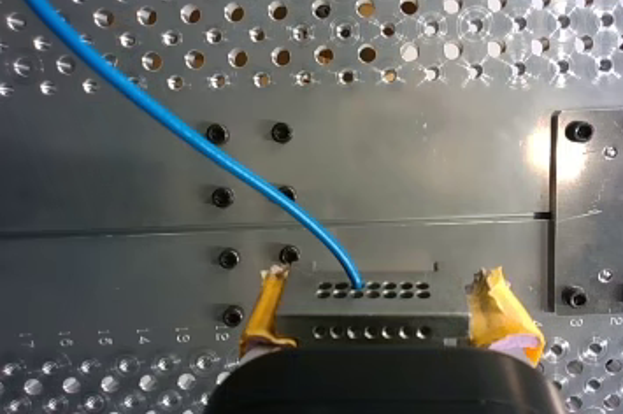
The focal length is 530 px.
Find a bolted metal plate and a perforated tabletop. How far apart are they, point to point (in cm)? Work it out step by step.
Bolted metal plate: at (606, 207), depth: about 25.5 cm
Perforated tabletop: at (106, 362), depth: about 27.2 cm
Offset across the image: about 26.1 cm
Depth offset = 27.2 - 25.5 = 1.7 cm
Straight-line distance = sqrt(offset across the image^2 + depth offset^2) = sqrt(26.1^2 + 1.7^2) = 26.2 cm
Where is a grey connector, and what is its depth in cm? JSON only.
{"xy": [372, 290], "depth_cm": 11.4}
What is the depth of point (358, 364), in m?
0.08
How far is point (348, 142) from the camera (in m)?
0.25
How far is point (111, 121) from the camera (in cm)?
25.1
